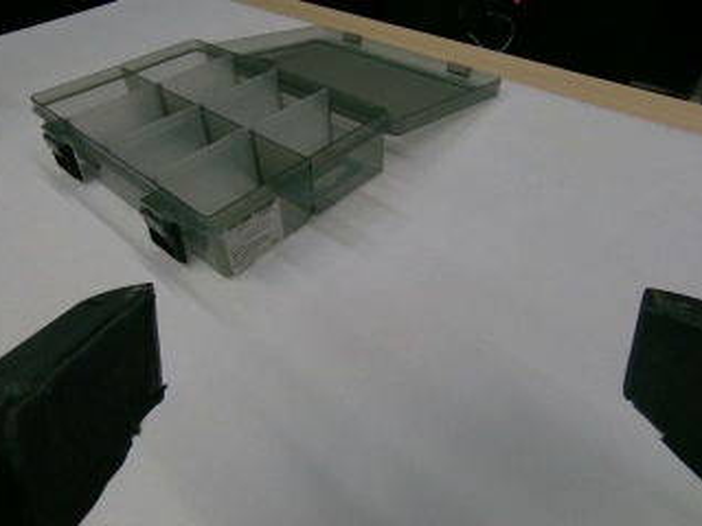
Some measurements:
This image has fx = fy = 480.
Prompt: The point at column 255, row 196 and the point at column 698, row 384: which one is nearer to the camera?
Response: the point at column 698, row 384

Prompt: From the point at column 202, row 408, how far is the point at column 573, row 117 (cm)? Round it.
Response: 31 centimeters

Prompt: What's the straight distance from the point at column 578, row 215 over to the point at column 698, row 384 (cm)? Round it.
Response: 21 centimeters

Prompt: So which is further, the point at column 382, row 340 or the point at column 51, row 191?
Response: the point at column 51, row 191

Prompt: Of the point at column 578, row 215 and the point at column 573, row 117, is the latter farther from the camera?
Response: yes

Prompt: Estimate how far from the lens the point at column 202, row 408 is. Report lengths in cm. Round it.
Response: 19 centimeters

